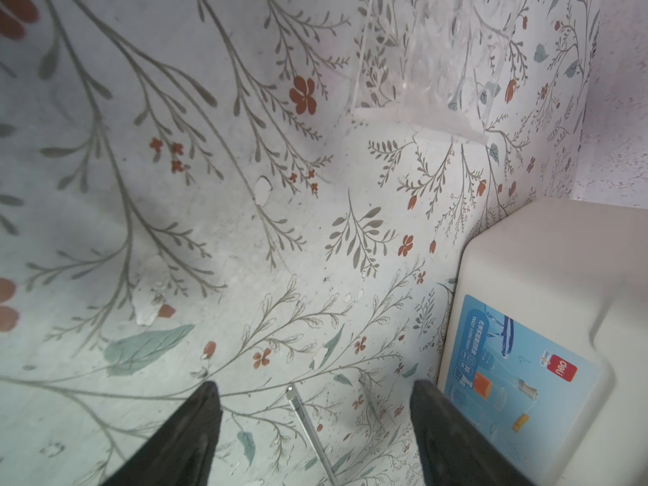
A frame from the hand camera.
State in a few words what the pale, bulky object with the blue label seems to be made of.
Smooth, hard plastic
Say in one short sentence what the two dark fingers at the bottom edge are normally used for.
They are used to grip and hold objects.
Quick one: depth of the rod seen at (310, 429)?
approximately 8.1 inches
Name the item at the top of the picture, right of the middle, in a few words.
A clear plastic container or sheet
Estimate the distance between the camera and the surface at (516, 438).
approximately 10.3 inches
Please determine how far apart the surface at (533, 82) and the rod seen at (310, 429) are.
approximately 13.2 inches
